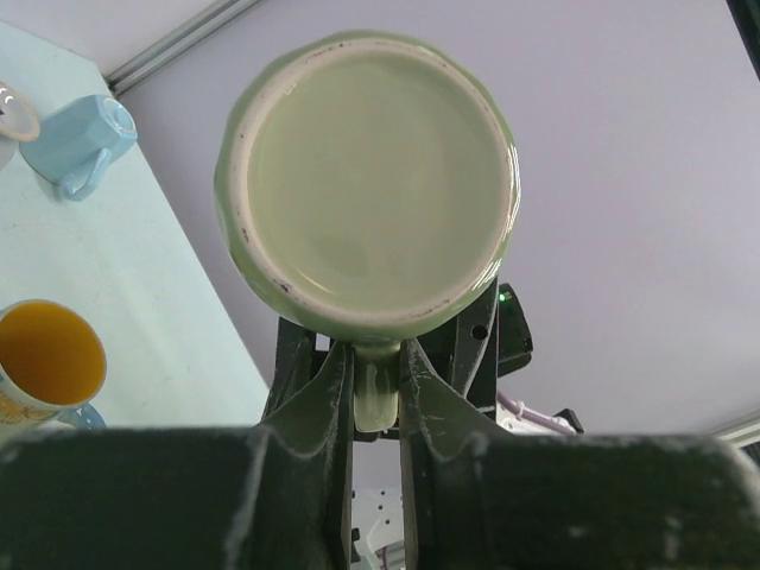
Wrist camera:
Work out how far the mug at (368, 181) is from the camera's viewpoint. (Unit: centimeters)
approximately 10.9 centimeters
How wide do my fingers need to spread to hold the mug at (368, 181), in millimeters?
approximately 72 millimeters
